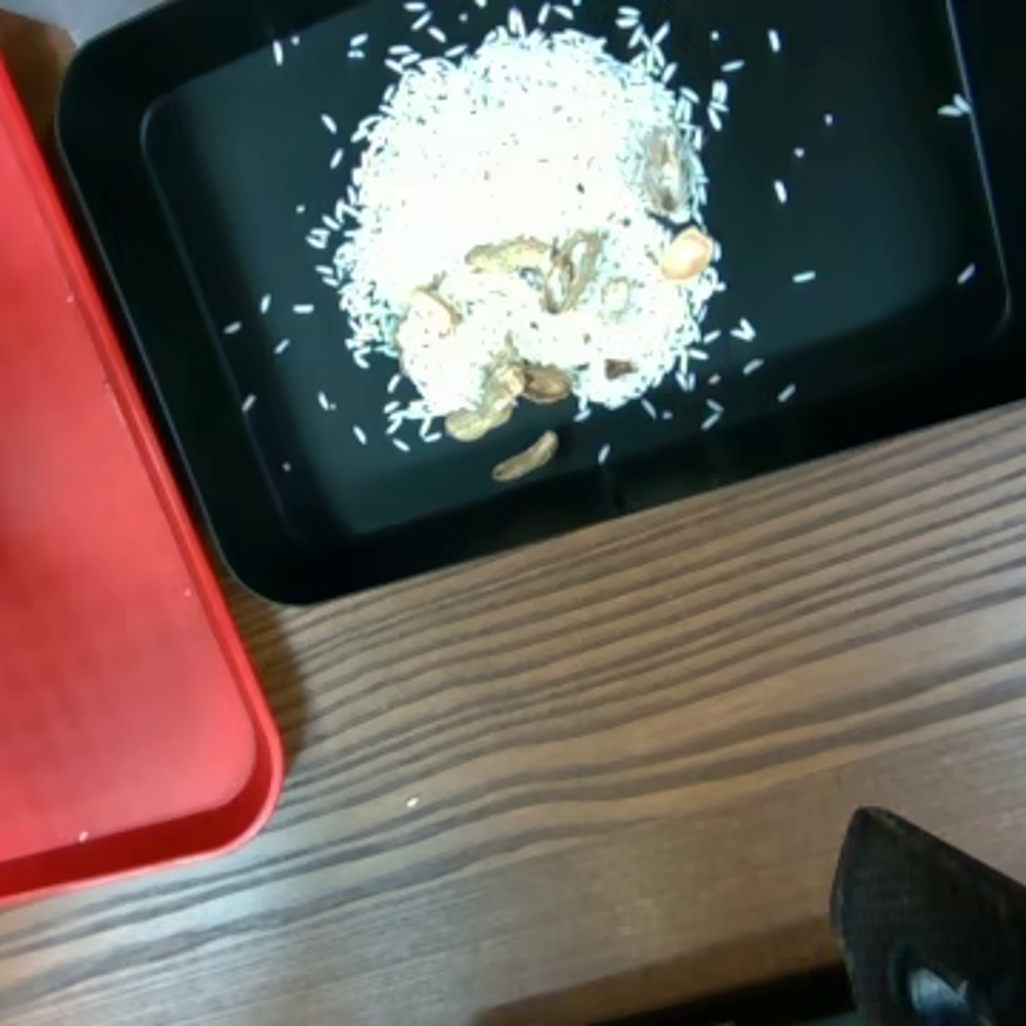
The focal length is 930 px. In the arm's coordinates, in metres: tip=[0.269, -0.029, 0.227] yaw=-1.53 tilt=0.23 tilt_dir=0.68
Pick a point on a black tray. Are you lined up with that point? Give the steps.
Black tray: at (933, 195)
Where the gripper would land: (489, 450)
Offset right in the picture ≈ 0.133 m
Offset up in the picture ≈ 0.084 m
Picture right, in the arm's axes = (cos(yaw), sin(yaw)) = (cos(-1.53), sin(-1.53)) = (0.041, -0.999)
Picture up, in the arm's axes = (-sin(yaw), cos(yaw)) = (0.999, 0.041)
Move = offset right × picture right + offset up × picture up = 0.133 × (0.041, -0.999) + 0.084 × (0.999, 0.041) = (0.089, -0.129) m
New position = tip + move = (0.269, -0.029) + (0.089, -0.129) = (0.358, -0.158) m
Distance to move = √(0.089² + (-0.129)²) = 0.157 m
Lined up (within 0.02 m)? 0.157 ≥ 0.02, so no
